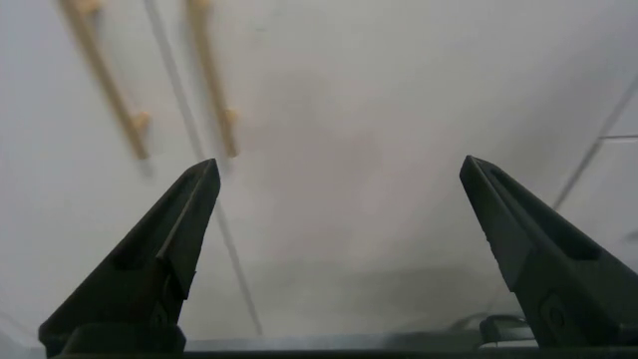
For pixel 376,274 and pixel 20,161, which is farther from the camera?
Pixel 376,274 sits farther back.

For the cabinet doors at pixel 349,120 and pixel 423,341, which is farther from the camera?
Pixel 423,341 sits farther back.

For pixel 298,238 and pixel 404,47, which is farther from the camera?
Pixel 298,238 sits farther back.

Find the distance between pixel 405,108 and the camera.
The camera is 258 mm from pixel 405,108.

How far is pixel 589,36 from me, looking through this camera?
Roughly 224 mm from the viewpoint.

How far apart, point to point, are pixel 404,47 and the cabinet doors at pixel 349,120?
It's about 68 mm.

